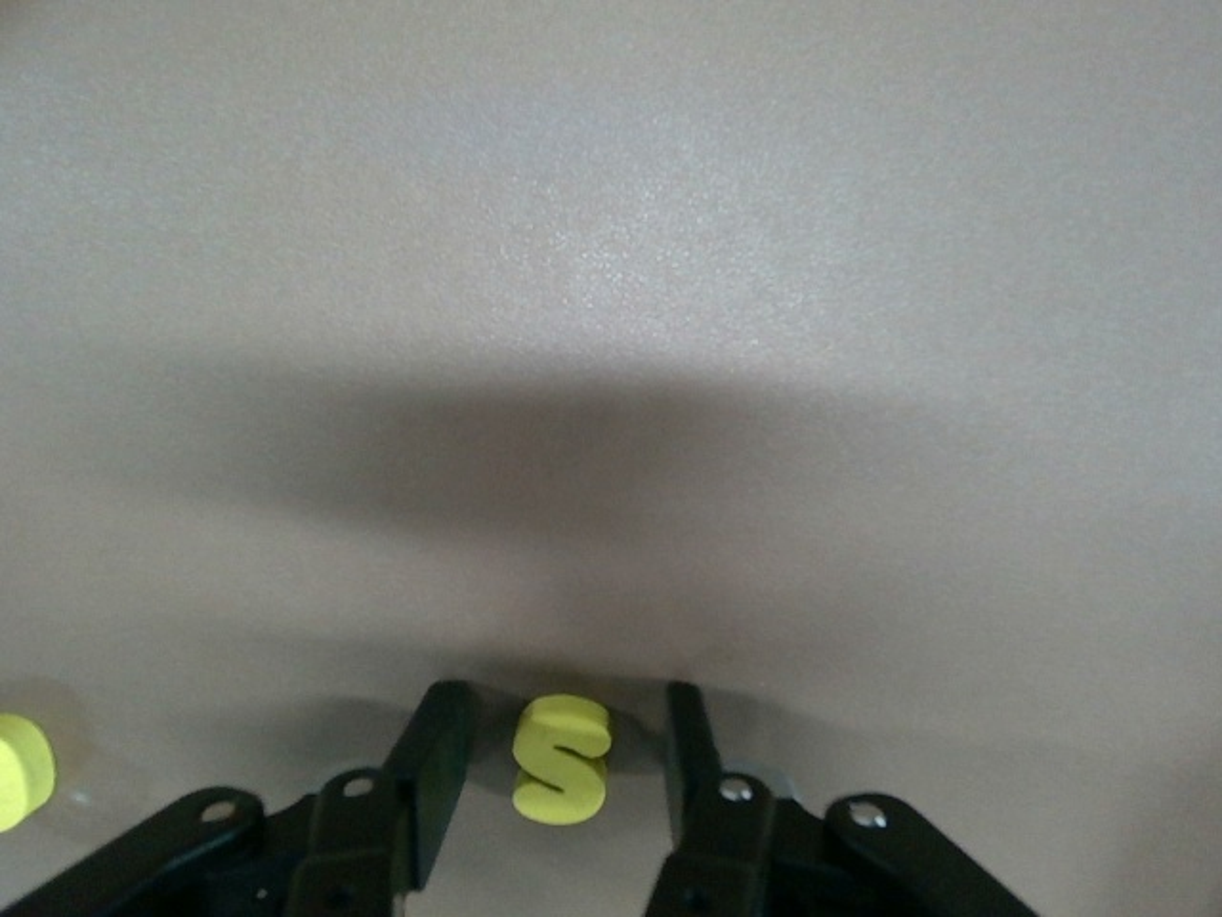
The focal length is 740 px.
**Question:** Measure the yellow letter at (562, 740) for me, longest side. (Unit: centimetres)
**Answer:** 3 centimetres.

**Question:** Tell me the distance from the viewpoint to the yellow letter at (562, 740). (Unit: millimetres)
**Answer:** 150 millimetres.

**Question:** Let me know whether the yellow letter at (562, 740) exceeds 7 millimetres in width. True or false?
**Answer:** True.

